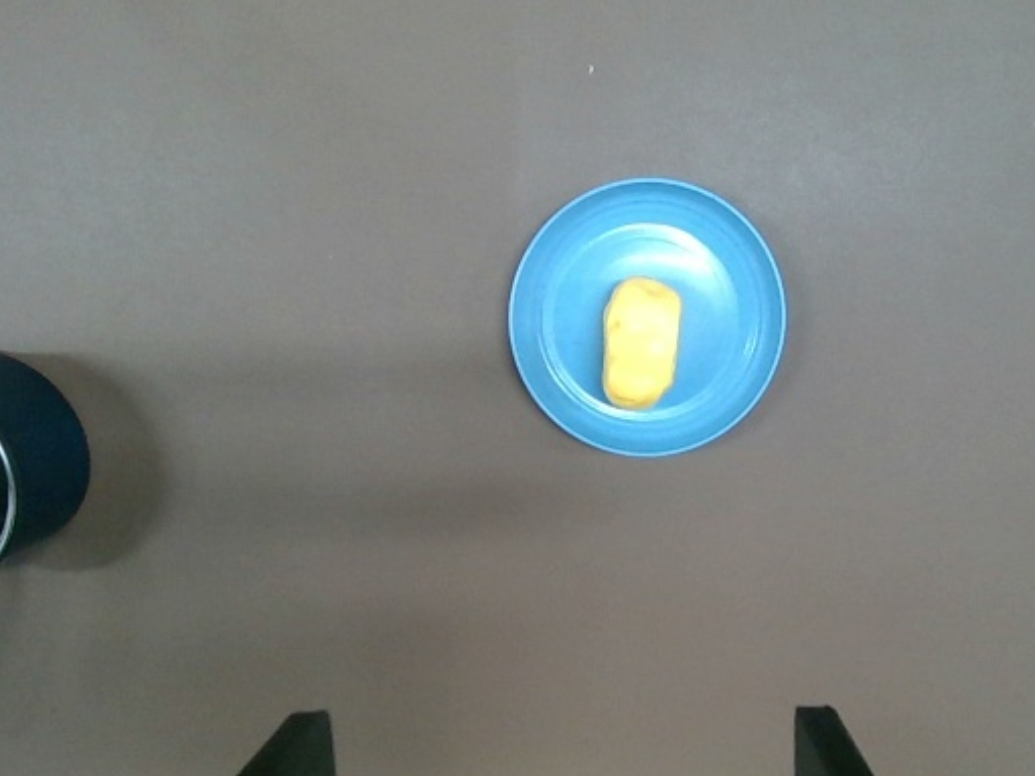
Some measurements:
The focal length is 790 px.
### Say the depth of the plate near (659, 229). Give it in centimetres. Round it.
Close to 56 cm.

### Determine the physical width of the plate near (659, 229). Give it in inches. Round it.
8 in or so.

